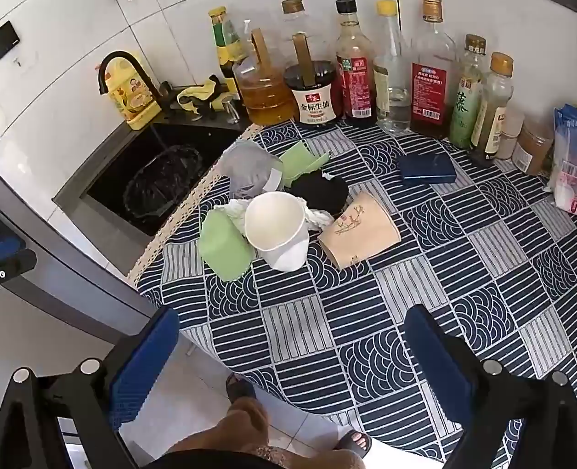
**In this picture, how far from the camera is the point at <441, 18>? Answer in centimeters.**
approx. 27.6 centimeters

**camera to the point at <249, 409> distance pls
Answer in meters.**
approx. 0.864 meters

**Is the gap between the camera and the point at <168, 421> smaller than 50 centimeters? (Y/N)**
N

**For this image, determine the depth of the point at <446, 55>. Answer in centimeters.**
approx. 31.4 centimeters

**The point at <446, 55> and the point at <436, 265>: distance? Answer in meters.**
approx. 0.315 meters

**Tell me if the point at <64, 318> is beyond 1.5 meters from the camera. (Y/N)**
N

